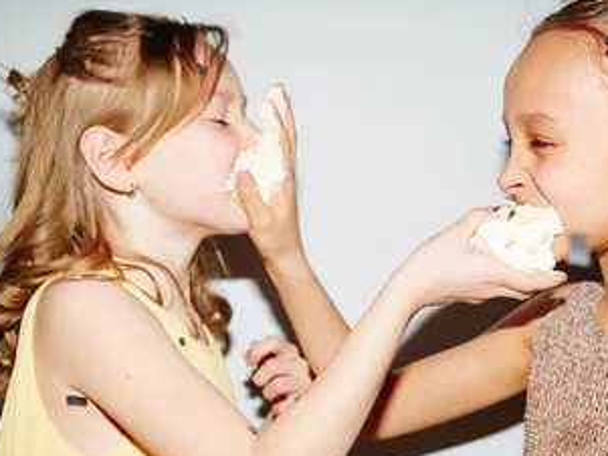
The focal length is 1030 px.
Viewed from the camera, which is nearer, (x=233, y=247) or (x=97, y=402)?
(x=97, y=402)

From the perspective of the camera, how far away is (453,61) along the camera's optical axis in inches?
54.4

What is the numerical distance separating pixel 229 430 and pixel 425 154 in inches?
20.4

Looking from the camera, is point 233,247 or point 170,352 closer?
point 170,352

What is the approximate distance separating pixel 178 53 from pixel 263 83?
20cm

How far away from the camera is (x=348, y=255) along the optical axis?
4.57 ft

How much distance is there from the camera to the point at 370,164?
4.56ft

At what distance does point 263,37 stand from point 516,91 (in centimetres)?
38

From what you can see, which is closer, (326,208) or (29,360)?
(29,360)

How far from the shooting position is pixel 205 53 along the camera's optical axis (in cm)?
122

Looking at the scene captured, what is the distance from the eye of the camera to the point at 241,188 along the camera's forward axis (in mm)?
1203

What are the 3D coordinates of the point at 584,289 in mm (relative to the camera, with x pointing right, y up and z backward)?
(349, -76, -1259)

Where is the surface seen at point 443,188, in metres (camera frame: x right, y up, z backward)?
(0.19, 0.05, -1.39)

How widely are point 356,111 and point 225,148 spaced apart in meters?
0.25

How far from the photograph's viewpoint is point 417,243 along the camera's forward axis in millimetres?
1391

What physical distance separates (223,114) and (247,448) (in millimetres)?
397

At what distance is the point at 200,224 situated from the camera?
47.2 inches

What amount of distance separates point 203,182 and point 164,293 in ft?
0.43

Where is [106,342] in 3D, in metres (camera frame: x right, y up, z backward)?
(-0.20, -0.12, -1.07)

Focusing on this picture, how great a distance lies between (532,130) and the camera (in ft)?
3.70

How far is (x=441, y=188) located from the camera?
1.39 metres
